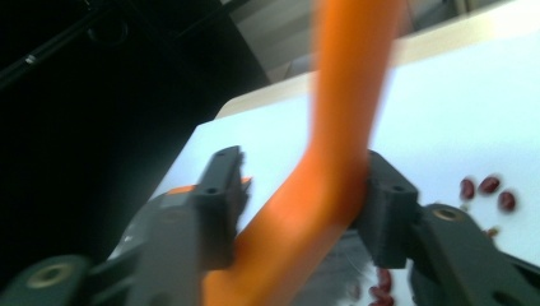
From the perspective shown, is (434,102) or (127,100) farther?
(127,100)

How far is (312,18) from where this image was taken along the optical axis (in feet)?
4.529

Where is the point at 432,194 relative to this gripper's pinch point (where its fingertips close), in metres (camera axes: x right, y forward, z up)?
(0.113, 0.094, -0.025)

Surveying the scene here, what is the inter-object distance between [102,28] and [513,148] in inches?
54.04

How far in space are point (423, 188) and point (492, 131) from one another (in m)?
0.068

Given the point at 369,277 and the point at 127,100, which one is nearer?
the point at 369,277

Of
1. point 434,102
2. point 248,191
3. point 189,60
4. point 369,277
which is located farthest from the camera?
point 189,60

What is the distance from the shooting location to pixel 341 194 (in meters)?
0.085

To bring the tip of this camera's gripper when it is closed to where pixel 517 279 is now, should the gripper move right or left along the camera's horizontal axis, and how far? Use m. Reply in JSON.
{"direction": "right", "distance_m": 0.036}

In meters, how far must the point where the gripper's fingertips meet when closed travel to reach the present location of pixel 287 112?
0.304

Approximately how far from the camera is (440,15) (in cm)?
145.3

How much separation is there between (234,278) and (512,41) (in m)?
0.329

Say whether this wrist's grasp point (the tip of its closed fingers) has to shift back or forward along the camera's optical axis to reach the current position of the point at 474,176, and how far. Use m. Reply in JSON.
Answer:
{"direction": "forward", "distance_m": 0.085}

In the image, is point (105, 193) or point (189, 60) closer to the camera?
point (105, 193)

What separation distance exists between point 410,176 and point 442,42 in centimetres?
22.2

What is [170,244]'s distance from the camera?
2.45 inches

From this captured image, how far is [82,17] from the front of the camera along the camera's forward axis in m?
1.090

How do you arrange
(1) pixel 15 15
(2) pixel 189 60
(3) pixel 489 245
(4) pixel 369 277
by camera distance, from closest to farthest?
(3) pixel 489 245
(4) pixel 369 277
(1) pixel 15 15
(2) pixel 189 60

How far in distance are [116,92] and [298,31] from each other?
93.5cm

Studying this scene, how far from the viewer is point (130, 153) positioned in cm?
112.6

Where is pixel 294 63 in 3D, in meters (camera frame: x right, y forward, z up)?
(0.163, 1.786, 0.576)

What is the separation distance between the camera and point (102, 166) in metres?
1.040

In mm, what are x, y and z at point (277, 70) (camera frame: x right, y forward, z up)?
(47, 1727, 509)

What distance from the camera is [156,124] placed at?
1228mm

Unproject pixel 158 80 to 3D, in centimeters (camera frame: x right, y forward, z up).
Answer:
(-51.7, 128.5, 33.2)

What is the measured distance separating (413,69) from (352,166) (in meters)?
0.284

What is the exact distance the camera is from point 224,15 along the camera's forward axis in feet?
4.077
